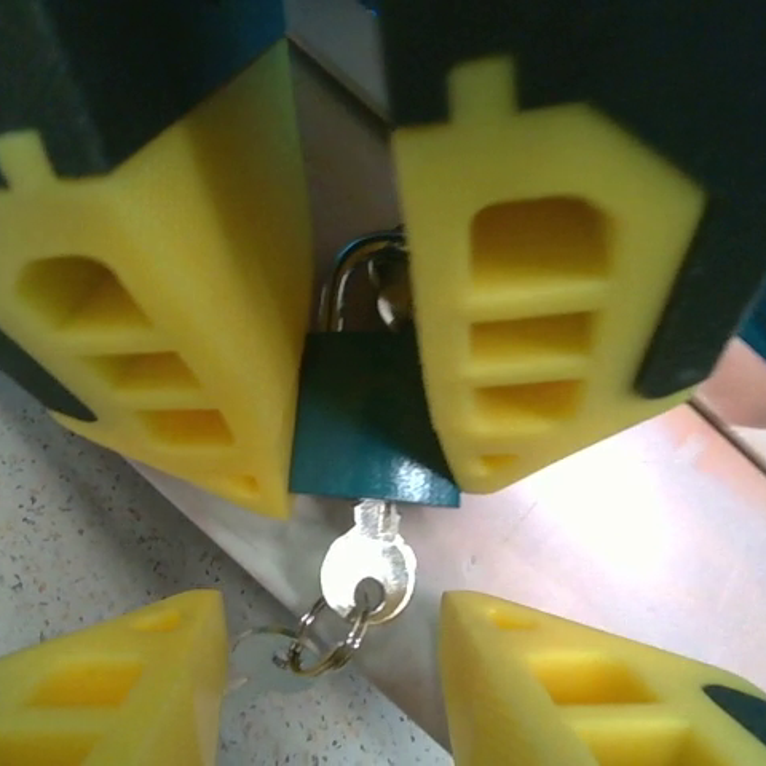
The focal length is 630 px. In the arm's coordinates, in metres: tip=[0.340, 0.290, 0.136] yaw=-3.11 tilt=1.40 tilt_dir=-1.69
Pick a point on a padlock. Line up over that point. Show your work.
Padlock: pixel (361, 423)
Going straight down, the gripper lands at: (332, 621)
Gap right in the image ≈ -0.016 m (measured in the arm's xy plane; from this camera angle, the point appears right of the landing spot)
Gap up in the image ≈ 0.013 m
Image right, in the arm's axes = (cos(yaw), sin(yaw)) = (cos(-3.11), sin(-3.11)) = (-1.000, -0.032)
Image up, in the arm's axes = (-sin(yaw), cos(yaw)) = (0.032, -1.000)
Move = gap right * image right + gap up * image up = -0.016 * (-1.000, -0.032) + 0.013 * (0.032, -1.000) = (0.016, -0.012) m
Goal = tip + move = (0.340, 0.290) + (0.016, -0.012) = (0.356, 0.278) m
Distance to move = sqrt(0.016^2 + (-0.012)^2) = 0.02000 m
Lined up already (within 0.02 m)? 0.02000 >= 0.02, so no
